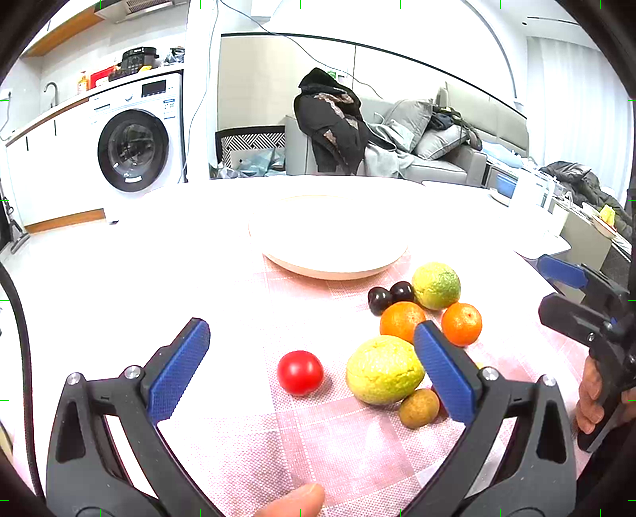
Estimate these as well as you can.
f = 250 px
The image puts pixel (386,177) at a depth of 147.9cm.
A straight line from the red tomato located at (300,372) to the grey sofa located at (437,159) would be 212.1cm long.
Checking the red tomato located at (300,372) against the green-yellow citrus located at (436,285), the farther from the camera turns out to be the green-yellow citrus.
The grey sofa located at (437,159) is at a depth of 177.9cm.
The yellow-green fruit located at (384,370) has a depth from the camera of 14.1cm.
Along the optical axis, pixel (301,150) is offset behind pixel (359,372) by 124.7cm.
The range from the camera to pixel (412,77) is 209.2cm.
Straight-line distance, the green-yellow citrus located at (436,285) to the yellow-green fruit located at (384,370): 12.4cm.
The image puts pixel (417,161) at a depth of 159.5cm.
